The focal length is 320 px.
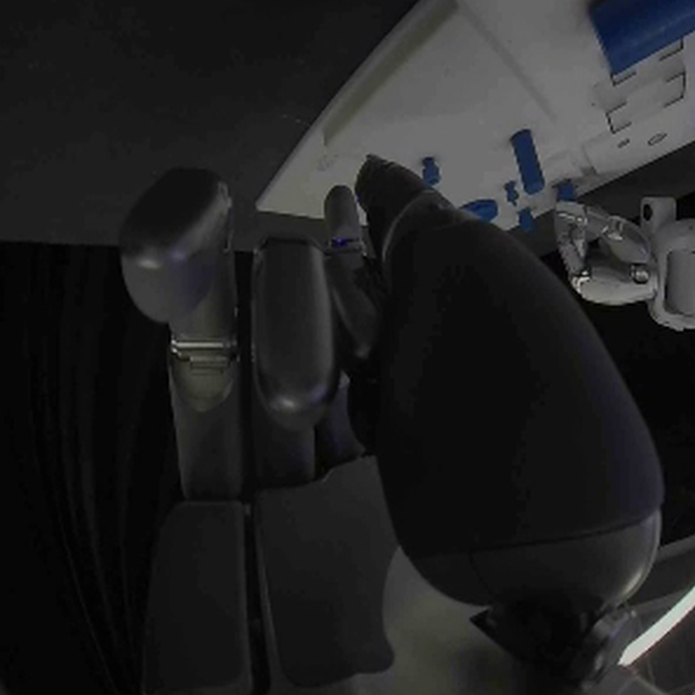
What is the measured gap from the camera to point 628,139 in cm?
19.2

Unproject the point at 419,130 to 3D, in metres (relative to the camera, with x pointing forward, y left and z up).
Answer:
(0.171, -0.042, 0.107)

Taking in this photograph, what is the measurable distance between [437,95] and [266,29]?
95mm

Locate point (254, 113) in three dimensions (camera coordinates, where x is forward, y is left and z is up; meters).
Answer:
(0.170, 0.063, 0.111)

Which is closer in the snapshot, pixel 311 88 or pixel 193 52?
pixel 193 52

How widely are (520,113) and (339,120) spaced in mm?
120

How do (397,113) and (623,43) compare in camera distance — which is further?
(397,113)

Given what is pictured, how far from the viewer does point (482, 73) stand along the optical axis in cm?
12.6

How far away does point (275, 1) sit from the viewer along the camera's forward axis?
104 mm

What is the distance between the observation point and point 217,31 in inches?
4.48

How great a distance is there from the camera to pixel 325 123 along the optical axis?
175 mm

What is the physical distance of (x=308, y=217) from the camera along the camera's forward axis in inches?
12.07

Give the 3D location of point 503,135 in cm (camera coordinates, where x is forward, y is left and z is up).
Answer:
(18.1, -10.9, 11.9)

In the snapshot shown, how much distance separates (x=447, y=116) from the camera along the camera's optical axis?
16.0 cm

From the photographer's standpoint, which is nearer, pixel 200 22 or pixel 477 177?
pixel 200 22

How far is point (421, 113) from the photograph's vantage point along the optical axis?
156mm

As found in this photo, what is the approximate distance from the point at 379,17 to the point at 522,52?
8.7 cm

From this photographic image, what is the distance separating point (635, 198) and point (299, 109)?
0.598 metres

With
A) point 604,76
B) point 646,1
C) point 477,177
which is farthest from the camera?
point 477,177

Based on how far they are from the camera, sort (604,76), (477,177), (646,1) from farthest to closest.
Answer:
1. (477,177)
2. (604,76)
3. (646,1)

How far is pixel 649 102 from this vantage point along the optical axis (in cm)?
12.5

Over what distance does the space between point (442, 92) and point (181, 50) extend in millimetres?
141

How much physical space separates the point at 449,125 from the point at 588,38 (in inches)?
3.96
